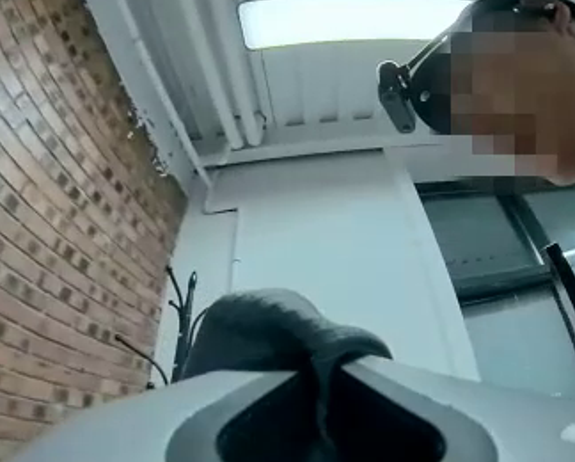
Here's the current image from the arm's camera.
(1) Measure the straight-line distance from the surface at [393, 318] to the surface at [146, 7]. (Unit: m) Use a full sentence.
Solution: The distance of the surface at [393, 318] from the surface at [146, 7] is about 1.97 m.
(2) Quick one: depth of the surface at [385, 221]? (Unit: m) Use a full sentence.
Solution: The surface at [385, 221] lies at roughly 1.37 m from the camera.
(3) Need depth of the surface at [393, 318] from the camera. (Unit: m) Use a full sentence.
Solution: Along the camera's viewing axis, the surface at [393, 318] is 1.07 m out.
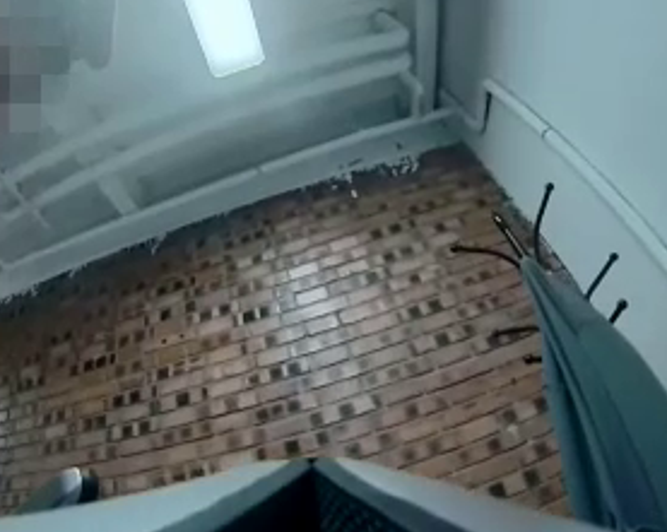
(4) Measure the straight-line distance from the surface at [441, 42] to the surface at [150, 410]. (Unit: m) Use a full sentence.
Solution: The distance of the surface at [441, 42] from the surface at [150, 410] is about 1.96 m.
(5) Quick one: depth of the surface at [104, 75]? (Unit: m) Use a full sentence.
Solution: The surface at [104, 75] lies at roughly 1.34 m from the camera.
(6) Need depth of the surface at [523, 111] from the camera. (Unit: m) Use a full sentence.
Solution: Along the camera's viewing axis, the surface at [523, 111] is 1.15 m out.
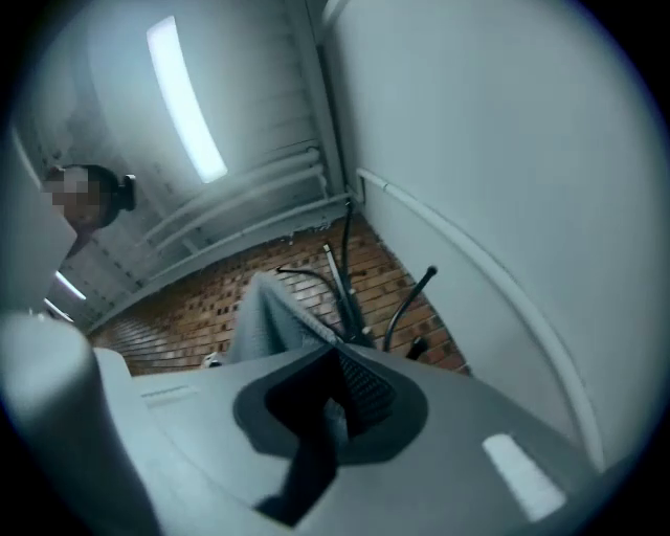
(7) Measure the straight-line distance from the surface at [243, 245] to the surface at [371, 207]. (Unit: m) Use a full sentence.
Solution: The distance of the surface at [243, 245] from the surface at [371, 207] is about 1.08 m.
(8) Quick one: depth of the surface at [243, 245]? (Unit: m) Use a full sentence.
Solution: The surface at [243, 245] lies at roughly 1.24 m from the camera.
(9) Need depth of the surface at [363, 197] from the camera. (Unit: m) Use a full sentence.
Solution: Along the camera's viewing axis, the surface at [363, 197] is 1.04 m out.
